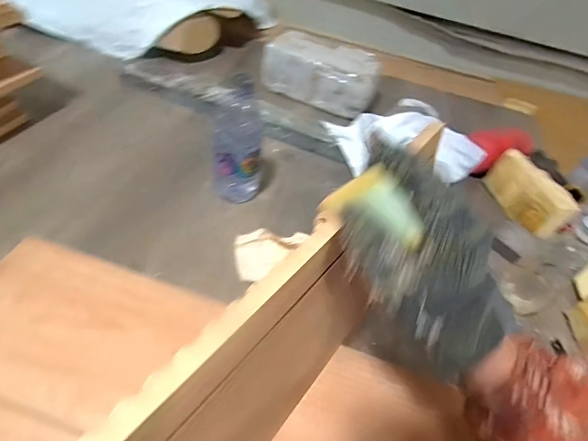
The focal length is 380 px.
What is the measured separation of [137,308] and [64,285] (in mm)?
82

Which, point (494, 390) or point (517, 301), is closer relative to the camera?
point (494, 390)

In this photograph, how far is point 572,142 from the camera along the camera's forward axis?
3.000ft

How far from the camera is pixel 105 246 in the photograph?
0.508 metres

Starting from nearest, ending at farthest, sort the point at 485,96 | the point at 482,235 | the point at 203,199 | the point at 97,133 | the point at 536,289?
the point at 482,235, the point at 536,289, the point at 203,199, the point at 97,133, the point at 485,96

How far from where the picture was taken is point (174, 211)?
570 mm

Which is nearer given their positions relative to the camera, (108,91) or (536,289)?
(536,289)

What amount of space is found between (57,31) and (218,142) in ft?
1.765

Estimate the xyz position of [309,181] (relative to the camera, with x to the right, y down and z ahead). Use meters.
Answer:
(0.025, -0.065, 0.634)

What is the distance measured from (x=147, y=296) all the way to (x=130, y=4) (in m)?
0.694

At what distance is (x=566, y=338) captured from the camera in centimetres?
53.2

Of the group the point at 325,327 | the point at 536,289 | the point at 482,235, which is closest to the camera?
the point at 482,235

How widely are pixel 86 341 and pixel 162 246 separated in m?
0.180

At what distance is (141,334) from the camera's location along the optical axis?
14.80 inches

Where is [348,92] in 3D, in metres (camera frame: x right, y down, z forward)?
(0.107, -0.252, 0.752)

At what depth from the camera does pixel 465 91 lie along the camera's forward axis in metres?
1.015

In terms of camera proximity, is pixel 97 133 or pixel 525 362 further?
pixel 97 133

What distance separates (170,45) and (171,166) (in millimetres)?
326

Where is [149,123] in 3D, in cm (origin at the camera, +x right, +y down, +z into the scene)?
(-25.7, -17.2, 67.6)

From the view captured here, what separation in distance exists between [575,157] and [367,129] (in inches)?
23.58

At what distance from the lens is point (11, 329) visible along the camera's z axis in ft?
1.192

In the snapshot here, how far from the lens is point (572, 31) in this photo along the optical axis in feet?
4.097

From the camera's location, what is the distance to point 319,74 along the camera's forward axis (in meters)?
0.756
